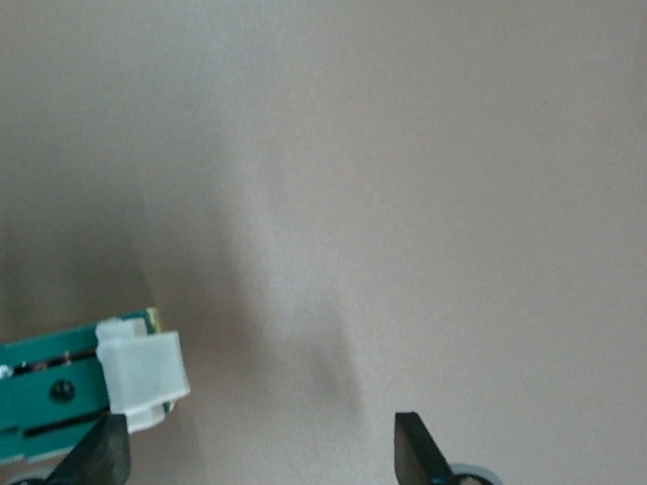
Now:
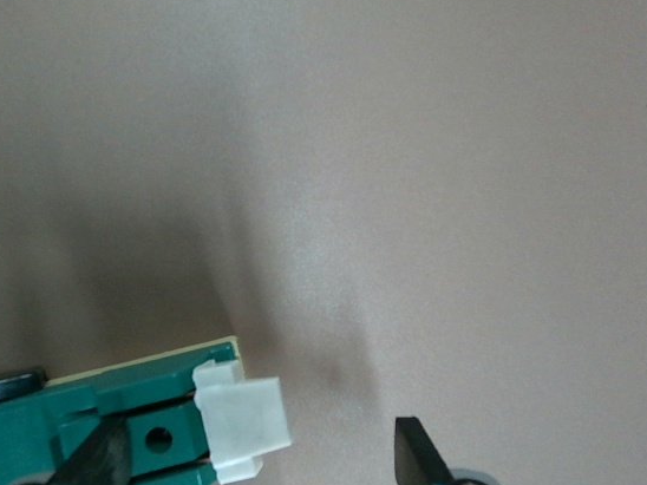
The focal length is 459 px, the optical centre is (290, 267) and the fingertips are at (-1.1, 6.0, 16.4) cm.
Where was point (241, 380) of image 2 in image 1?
[142, 335]
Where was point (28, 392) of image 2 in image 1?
out of view
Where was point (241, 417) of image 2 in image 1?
[139, 369]
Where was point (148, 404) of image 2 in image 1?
[53, 358]
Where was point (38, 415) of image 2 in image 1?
out of view
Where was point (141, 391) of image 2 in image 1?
[46, 345]
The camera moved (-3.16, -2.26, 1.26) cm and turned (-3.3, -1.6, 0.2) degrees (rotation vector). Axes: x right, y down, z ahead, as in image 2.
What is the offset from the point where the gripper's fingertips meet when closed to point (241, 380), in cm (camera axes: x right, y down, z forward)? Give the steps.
Match in image 1: (142, 335)
Lens distortion: small
Without the rotation = (142, 335) rotated by (3.3, 1.6, -0.2) degrees = (157, 308)
Disparity in x = 157 - 241 = -84 px
Pixels from centre = 157 - 290 = -133 px
Depth = (focal length * move right - pixels from centre * move ahead) / disparity = (459 * (-3.16) - (-133) * 1.26) / (-84) = (-1450.44 - (-167.58)) / (-84) = -1282.86 / (-84) = 15.3 cm
Right of the camera = (x - centre x) * depth / focal length = (241 - 290) * 15.3 / 459 = -1.6 cm
Down from the camera = (y - centre y) * depth / focal length = (380 - 267) * 15.3 / 459 = 3.8 cm
Offset = (right, down, depth) - fingertips = (-1.6, 3.8, 15.3) - (-1.1, 6.0, 16.4) = (-0.5, -2.2, -1.1) cm
Between the fingers? no
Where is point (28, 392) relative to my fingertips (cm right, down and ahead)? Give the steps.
Match in image 1: out of view, so can't triangulate
Depth by eye ≈ 16.7 cm
Right of the camera = (x - centre x) * depth / focal length = (28 - 290) * 16.7 / 459 = -9.5 cm
Down from the camera = (y - centre y) * depth / focal length = (392 - 267) * 16.7 / 459 = 4.5 cm
Offset = (right, down, depth) - fingertips = (-9.5, 4.5, 16.7) - (-1.1, 6.0, 16.4) = (-8.4, -1.5, 0.3) cm
Between the fingers? no
